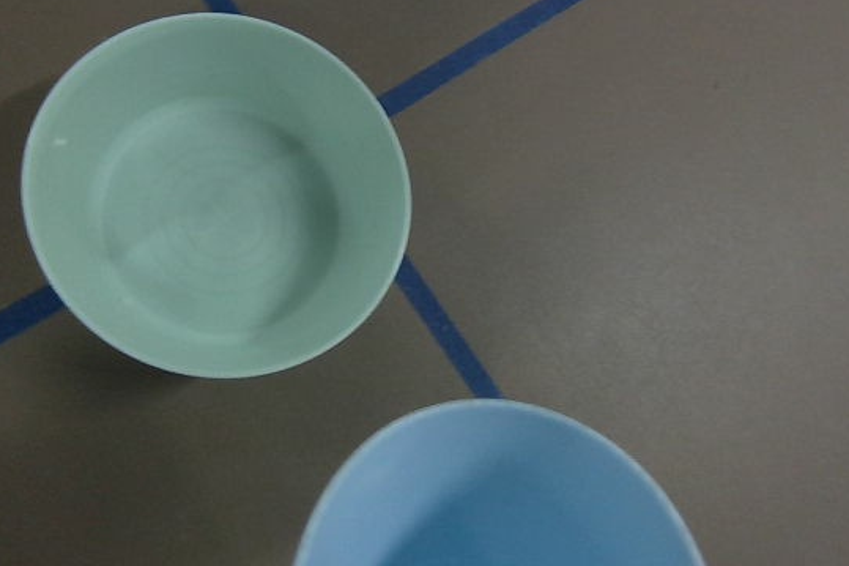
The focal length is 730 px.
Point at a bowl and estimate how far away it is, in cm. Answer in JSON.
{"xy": [216, 188], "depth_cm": 26.4}
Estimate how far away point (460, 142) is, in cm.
29.6
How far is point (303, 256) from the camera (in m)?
0.267
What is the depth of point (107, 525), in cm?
23.9
